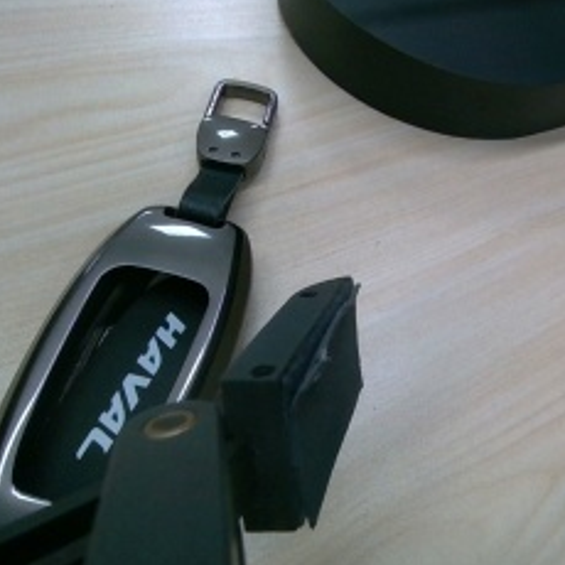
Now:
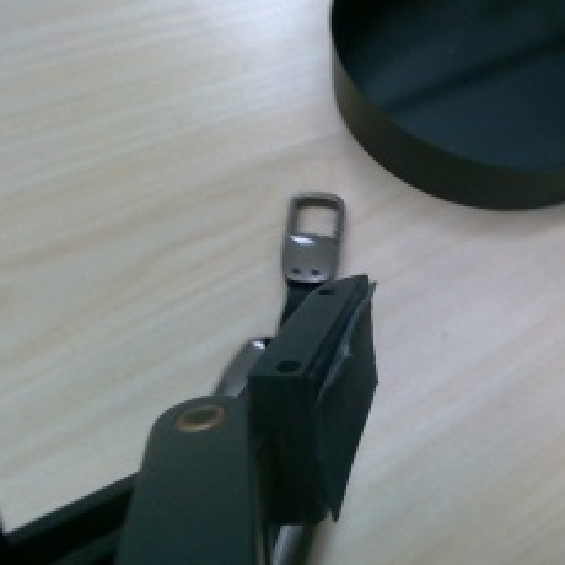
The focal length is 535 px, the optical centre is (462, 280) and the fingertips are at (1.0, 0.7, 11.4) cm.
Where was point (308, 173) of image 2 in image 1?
[238, 68]
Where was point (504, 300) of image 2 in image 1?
[446, 219]
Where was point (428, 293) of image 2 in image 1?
[364, 201]
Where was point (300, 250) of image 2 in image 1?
[221, 137]
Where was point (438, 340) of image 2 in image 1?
[372, 247]
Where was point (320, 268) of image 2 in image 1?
[242, 152]
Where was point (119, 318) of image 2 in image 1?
out of view
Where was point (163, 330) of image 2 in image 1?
[35, 195]
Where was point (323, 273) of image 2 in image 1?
[243, 156]
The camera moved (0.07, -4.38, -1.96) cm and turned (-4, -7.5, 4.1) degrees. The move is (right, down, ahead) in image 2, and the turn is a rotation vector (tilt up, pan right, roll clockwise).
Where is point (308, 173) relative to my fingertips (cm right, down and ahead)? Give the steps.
Match in image 1: (238, 68)
Lens distortion: small
Corrected for the turn = (238, 68) rotated by (4, 7.5, -4.1) degrees = (296, 49)
Disparity in y = 49 - 173 = -124 px
Pixels from centre = 49 - 280 = -231 px
Depth = (focal length × move down - pixels from centre × move ahead) / disparity = (535 × (-4.38) - (-231) × (-1.96)) / (-124) = (-2343.3 - 452.76) / (-124) = -2796.06 / (-124) = 22.5 cm
Right of the camera = (x - centre x) × depth / focal length = (308 - 462) × 22.5 / 535 = -6.5 cm
Down from the camera = (y - centre y) × depth / focal length = (173 - 280) × 22.5 / 535 = -4.5 cm
From the fingertips = (right, down, depth) - fingertips = (-6.5, -4.5, 22.5) - (1.0, 0.7, 11.4) = (-7.5, -5.2, 11.1) cm
Is that point where the fingertips would close? no
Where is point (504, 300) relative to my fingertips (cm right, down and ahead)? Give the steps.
Match in image 1: (446, 219)
Lens distortion: small
Corrected for the turn = (446, 219) rotated by (4, 7.5, -4.1) degrees = (511, 179)
Disparity in y = 179 - 300 = -121 px
Pixels from centre = 179 - 280 = -101 px
Depth = (focal length × move down - pixels from centre × move ahead) / disparity = (535 × (-4.38) - (-101) × (-1.96)) / (-121) = (-2343.3 - 197.96) / (-121) = -2541.26 / (-121) = 21.0 cm
Right of the camera = (x - centre x) × depth / focal length = (504 - 462) × 21.0 / 535 = 1.6 cm
Down from the camera = (y - centre y) × depth / focal length = (300 - 280) × 21.0 / 535 = 0.8 cm
From the fingertips = (right, down, depth) - fingertips = (1.6, 0.8, 21.0) - (1.0, 0.7, 11.4) = (0.6, 0.1, 9.6) cm
Is that point where the fingertips would close? no
